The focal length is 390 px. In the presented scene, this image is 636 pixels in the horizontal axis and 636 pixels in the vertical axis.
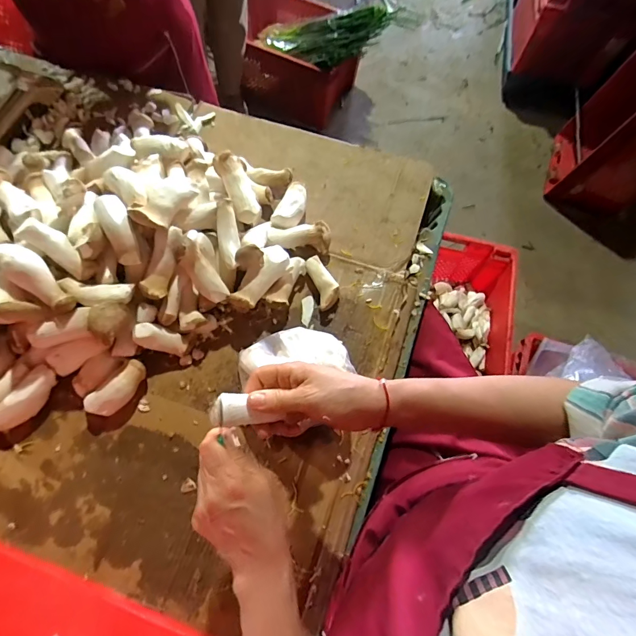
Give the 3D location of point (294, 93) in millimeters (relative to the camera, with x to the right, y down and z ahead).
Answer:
(-110, -1035, 1759)

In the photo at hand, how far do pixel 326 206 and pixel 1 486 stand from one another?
2.095ft

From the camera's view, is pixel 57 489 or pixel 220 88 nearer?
pixel 57 489

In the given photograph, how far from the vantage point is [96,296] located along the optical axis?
1.684 feet

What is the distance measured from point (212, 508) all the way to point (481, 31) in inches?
103.16

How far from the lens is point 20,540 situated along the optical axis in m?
0.493

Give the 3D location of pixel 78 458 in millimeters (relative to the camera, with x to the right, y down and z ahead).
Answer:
(-329, 192, 535)

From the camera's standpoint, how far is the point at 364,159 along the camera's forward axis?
72.2 centimetres

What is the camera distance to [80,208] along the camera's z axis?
533 millimetres

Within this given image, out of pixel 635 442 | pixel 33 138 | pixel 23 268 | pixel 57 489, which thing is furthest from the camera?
pixel 33 138

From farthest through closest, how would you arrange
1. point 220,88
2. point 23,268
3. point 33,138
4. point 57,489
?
point 220,88 > point 33,138 > point 57,489 > point 23,268

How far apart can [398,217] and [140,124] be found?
0.519 metres

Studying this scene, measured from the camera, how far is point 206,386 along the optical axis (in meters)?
0.577

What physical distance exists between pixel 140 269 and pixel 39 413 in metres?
0.250

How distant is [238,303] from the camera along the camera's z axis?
1.856 ft

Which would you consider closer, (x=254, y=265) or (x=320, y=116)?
(x=254, y=265)

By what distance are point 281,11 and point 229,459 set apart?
223.2 centimetres

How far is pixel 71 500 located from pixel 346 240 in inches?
21.86

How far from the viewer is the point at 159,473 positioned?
53.1 centimetres

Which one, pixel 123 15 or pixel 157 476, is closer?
pixel 157 476

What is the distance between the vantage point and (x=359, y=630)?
0.991ft

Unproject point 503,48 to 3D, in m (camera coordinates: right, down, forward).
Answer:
(0.926, -1.352, 1.929)

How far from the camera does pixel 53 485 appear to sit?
52.1 centimetres
